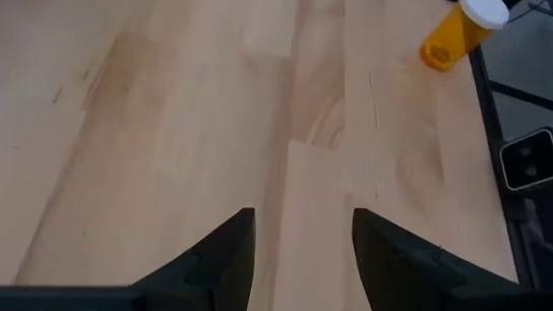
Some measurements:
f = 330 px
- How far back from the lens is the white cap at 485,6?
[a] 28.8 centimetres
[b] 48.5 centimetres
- a
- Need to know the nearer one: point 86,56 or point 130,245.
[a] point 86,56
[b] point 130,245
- b
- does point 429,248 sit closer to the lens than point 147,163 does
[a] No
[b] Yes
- b
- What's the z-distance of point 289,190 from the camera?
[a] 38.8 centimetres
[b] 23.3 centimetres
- b
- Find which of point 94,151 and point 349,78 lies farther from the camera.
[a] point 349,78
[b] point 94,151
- a
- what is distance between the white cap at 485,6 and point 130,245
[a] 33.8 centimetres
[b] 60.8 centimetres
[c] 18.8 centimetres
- a
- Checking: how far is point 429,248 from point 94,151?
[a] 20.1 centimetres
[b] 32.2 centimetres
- a
